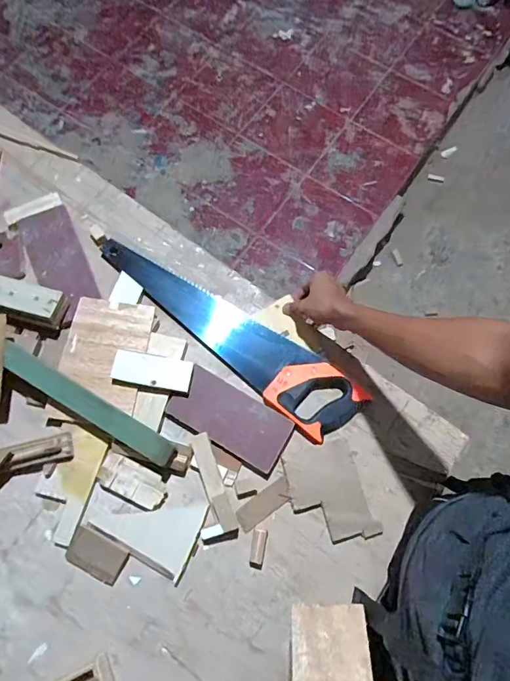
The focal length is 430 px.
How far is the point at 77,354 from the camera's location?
0.704m

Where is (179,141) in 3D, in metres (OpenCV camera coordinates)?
(-0.284, -0.752, 1.619)

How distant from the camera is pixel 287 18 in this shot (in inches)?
71.78

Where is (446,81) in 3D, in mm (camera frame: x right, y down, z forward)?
(752, -1014, 1681)

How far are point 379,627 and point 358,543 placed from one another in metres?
0.180

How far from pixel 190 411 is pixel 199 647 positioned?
32.8cm

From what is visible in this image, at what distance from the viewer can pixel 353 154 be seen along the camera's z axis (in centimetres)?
158.2

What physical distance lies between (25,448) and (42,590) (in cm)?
20.4

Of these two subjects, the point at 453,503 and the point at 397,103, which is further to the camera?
the point at 397,103

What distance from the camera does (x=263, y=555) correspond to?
2.080 feet

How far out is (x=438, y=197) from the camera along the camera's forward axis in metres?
1.662

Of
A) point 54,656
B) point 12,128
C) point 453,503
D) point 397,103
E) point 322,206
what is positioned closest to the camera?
point 453,503

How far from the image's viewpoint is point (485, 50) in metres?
1.731

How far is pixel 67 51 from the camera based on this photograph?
173.9 centimetres

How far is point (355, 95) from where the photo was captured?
1.678 m

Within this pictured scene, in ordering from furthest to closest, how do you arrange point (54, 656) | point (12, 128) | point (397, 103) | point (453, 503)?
point (397, 103), point (12, 128), point (54, 656), point (453, 503)

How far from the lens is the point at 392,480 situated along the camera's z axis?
0.681 meters

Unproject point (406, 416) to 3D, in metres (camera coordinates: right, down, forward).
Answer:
(0.251, 0.125, 0.710)

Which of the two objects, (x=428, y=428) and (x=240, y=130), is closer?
(x=428, y=428)

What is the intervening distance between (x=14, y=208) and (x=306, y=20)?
1632mm

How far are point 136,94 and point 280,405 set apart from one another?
5.046 ft

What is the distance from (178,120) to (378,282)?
0.982 meters

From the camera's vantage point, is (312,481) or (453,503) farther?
(312,481)
